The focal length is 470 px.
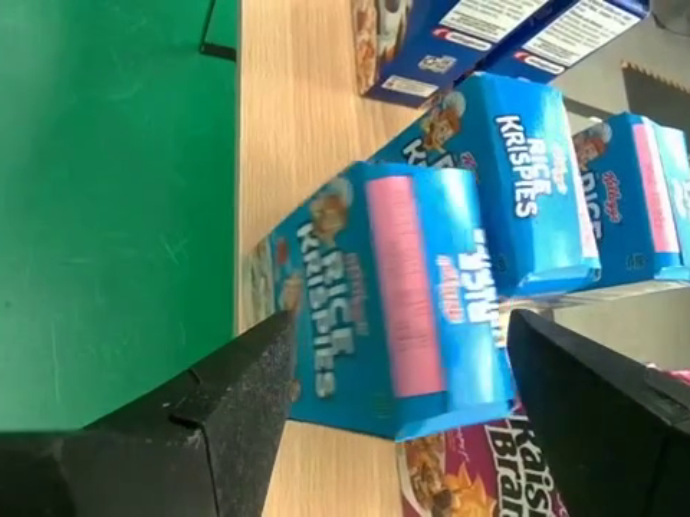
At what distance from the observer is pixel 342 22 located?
28.4 centimetres

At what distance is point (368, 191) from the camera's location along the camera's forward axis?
119 mm

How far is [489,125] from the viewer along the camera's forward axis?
0.148 metres

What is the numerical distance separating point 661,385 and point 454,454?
0.483ft

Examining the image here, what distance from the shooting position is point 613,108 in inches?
81.80

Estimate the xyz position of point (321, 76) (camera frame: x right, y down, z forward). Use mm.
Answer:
(-13, -105, 269)

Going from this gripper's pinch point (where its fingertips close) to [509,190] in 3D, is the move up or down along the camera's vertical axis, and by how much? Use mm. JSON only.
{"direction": "up", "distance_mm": 39}

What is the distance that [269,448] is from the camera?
8.6cm

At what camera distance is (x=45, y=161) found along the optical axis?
331mm

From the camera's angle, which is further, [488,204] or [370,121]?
[370,121]

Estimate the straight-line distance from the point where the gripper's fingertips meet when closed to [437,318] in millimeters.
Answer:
7

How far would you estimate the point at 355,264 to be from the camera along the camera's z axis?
0.121 meters

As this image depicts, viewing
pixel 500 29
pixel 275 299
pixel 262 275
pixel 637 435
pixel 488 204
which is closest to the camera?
pixel 637 435

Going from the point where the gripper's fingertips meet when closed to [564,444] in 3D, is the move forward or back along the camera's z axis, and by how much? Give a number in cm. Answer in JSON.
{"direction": "back", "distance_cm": 2.8}

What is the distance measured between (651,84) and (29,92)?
277.3cm

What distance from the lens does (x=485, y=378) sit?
0.358 feet

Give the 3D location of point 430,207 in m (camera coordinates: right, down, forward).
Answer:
(0.022, -0.013, 0.117)

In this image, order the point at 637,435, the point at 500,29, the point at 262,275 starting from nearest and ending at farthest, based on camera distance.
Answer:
the point at 637,435
the point at 262,275
the point at 500,29

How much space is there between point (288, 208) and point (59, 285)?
184 millimetres

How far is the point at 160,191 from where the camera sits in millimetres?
361

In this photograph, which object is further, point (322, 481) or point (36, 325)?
point (36, 325)

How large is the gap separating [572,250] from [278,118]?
0.553ft

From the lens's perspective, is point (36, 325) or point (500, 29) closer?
point (500, 29)

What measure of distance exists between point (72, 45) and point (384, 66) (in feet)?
0.836

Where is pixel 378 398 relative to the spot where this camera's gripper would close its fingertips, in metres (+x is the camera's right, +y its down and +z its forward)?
(-0.008, 0.015, 0.001)

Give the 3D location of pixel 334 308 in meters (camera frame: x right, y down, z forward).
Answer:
(-0.003, 0.014, 0.128)

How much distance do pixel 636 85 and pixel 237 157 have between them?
2612mm
